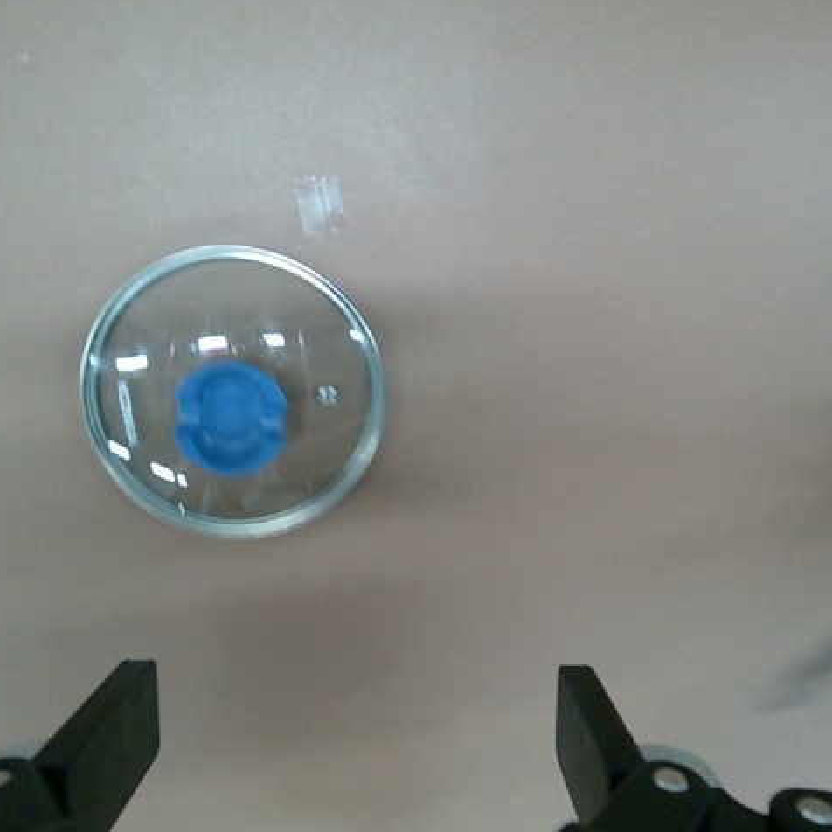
Q: Please say distance from gripper finger tip until the blue knob located at (229,430).
A) 240 mm B) 516 mm C) 1112 mm D) 111 mm
A: A)
Q: How far to go forward till I'm level with the small white tag located at (318,193)?
A) 106 mm B) 226 mm
A: B)
Q: You're looking through the wrist camera. How would you move to aim straight at the small white tag located at (318,193)?
A) left: 37 mm; down: 169 mm B) left: 37 mm; up: 169 mm C) right: 37 mm; up: 169 mm D) right: 37 mm; down: 169 mm
A: B)
